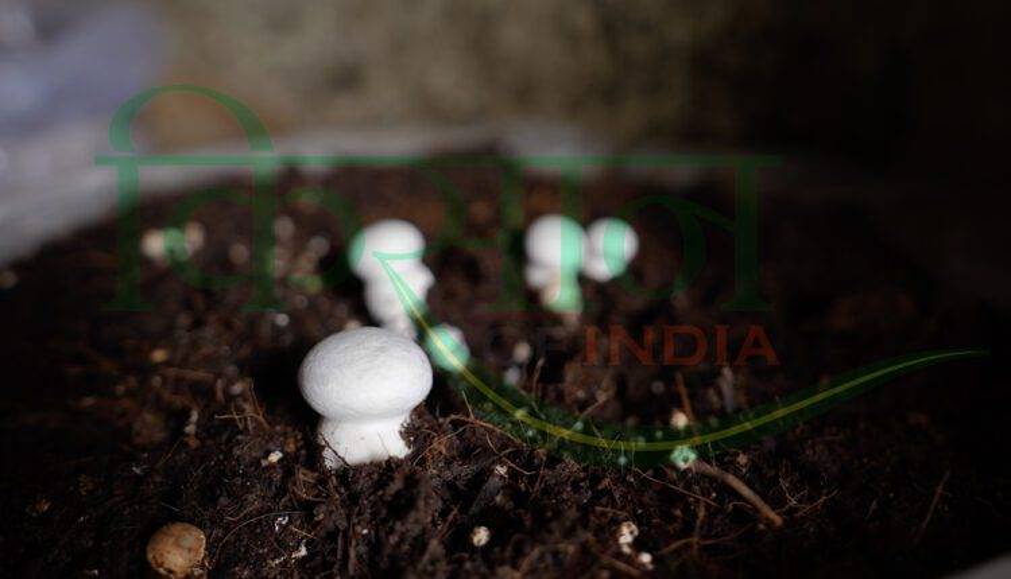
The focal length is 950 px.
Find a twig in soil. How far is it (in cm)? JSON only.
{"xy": [738, 488], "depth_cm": 27.3}
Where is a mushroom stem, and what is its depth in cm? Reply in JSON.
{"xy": [361, 440], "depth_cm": 28.0}
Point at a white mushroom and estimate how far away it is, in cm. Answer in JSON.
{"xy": [364, 392], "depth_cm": 26.2}
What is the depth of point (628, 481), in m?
0.279
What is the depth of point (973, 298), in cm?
37.8
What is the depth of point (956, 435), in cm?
31.4
